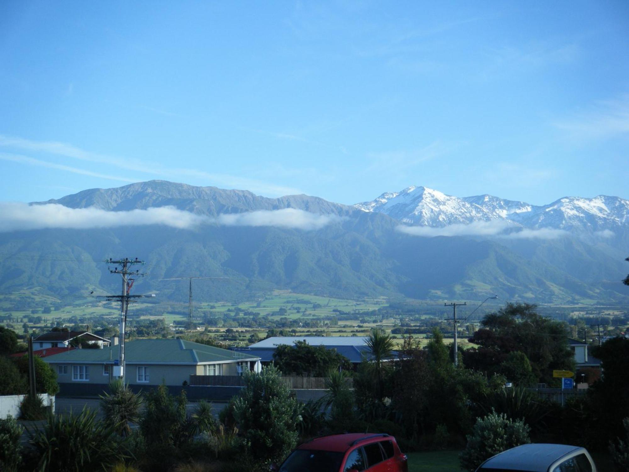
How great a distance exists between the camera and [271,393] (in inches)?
622

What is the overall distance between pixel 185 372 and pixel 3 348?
872 inches

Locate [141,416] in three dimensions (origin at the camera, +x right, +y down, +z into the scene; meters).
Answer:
(-4.70, 4.90, 18.02)

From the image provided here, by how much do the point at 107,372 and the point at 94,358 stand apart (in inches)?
70.1

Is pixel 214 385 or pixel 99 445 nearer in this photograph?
pixel 99 445

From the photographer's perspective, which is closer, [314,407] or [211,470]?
[211,470]

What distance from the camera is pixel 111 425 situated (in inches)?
607

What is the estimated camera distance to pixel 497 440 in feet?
44.9

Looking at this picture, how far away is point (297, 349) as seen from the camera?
5516 centimetres

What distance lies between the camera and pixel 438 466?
17.3m

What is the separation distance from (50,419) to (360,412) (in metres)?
12.4

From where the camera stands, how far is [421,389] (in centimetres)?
2231

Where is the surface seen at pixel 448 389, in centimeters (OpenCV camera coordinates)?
(463, 529, 2283)

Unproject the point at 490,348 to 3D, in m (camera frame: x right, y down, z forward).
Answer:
(15.04, 9.62, 56.47)

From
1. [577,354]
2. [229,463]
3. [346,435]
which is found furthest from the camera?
[577,354]

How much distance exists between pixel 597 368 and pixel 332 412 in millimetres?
44447

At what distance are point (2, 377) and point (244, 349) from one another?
49493 mm

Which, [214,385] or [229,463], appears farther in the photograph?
[214,385]

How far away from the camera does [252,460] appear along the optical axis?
15383 mm

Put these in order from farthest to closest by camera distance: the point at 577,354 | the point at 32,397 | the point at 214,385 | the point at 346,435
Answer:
the point at 577,354 > the point at 214,385 > the point at 32,397 > the point at 346,435

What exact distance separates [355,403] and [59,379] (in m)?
38.3

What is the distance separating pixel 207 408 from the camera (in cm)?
1997

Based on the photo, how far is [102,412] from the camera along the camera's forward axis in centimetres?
2227
